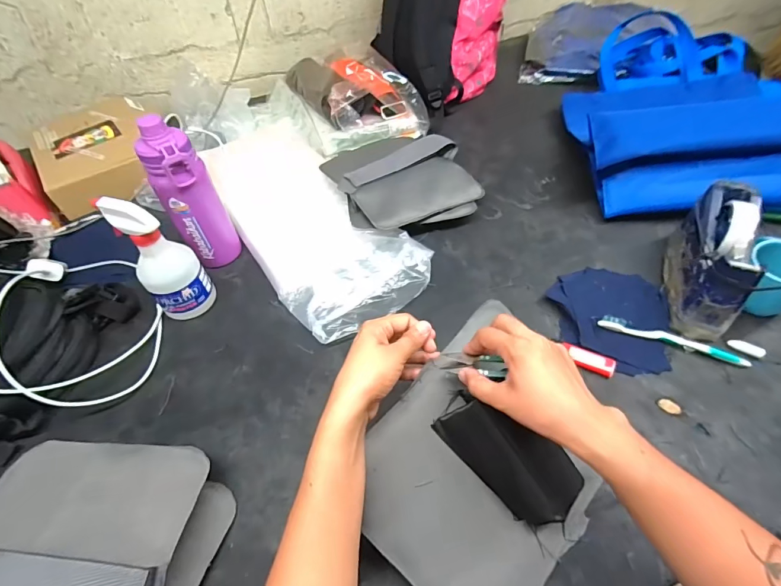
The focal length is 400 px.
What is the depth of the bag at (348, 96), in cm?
89.7
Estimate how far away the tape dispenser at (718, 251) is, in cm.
54.5
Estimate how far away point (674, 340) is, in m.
0.515
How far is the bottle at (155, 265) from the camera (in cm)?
55.4
